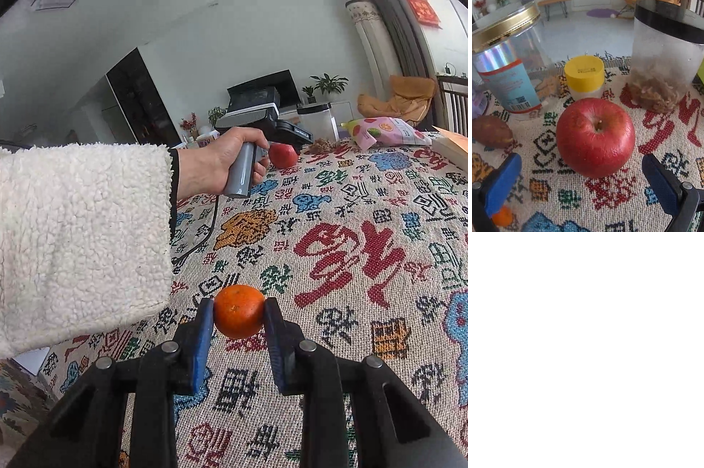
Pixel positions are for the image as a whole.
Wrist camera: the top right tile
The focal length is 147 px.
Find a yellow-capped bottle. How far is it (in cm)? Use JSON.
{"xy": [585, 76], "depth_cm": 14.8}
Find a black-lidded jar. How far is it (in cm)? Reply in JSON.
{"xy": [668, 55], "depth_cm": 11.2}
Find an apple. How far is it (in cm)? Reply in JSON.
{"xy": [595, 137], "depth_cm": 9.9}
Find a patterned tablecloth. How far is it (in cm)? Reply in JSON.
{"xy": [630, 204], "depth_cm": 11.0}
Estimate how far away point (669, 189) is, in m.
0.064
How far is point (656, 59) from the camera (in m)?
0.125
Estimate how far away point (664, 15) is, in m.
0.085
